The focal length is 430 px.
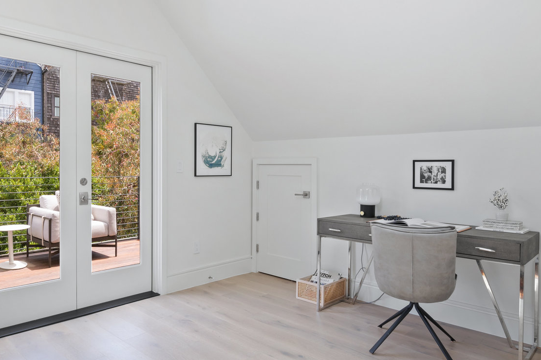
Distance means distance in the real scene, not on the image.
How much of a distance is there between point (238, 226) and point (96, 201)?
1.61 meters

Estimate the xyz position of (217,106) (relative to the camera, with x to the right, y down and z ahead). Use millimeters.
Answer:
(-541, -719, 4154)

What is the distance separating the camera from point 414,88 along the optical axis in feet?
10.4

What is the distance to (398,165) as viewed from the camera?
361cm

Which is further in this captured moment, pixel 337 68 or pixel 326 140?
pixel 326 140

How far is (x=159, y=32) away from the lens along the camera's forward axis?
11.9 feet

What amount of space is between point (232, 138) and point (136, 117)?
43.3 inches

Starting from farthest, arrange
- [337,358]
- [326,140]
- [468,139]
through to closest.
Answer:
1. [326,140]
2. [468,139]
3. [337,358]

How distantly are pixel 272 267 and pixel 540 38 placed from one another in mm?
2925

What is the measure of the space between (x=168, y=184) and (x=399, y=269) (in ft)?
6.55

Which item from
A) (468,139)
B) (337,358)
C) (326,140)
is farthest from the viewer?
(326,140)

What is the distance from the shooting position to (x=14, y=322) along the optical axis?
9.13ft

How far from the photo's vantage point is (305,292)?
3.71 metres

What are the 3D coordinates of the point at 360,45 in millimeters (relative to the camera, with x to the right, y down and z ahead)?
(600, -931, 3053)

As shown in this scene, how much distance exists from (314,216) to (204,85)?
162 centimetres

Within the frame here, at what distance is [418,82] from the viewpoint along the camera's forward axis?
3.10 metres

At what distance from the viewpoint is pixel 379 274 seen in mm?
2827

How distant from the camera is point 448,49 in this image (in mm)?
2818

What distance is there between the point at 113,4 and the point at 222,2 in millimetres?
882

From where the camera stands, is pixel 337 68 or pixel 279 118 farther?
pixel 279 118

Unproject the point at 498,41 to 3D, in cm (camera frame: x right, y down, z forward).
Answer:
(128, -80, 264)

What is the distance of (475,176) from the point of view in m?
3.25
